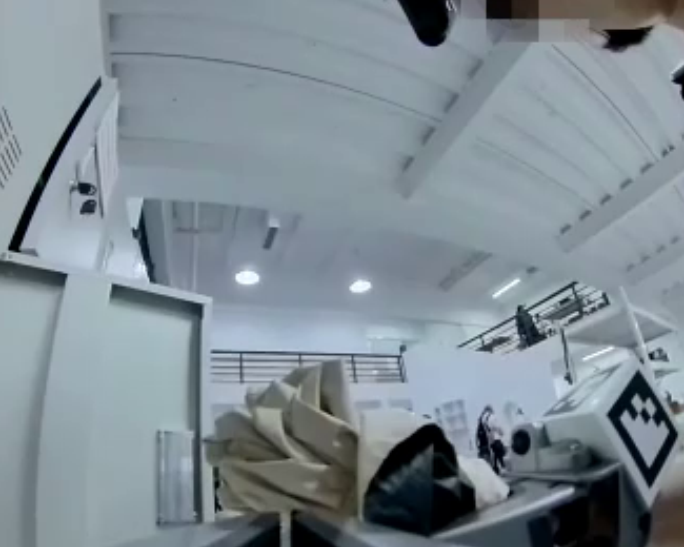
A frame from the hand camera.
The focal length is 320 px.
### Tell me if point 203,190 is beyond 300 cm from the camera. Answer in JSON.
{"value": false}

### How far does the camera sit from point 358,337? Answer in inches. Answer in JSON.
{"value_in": 207.2}

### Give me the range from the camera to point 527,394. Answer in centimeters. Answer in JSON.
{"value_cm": 458.1}

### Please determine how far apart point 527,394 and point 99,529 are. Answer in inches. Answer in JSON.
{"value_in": 223.6}

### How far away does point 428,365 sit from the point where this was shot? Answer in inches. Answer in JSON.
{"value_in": 231.9}

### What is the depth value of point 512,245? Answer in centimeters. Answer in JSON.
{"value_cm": 254.5}

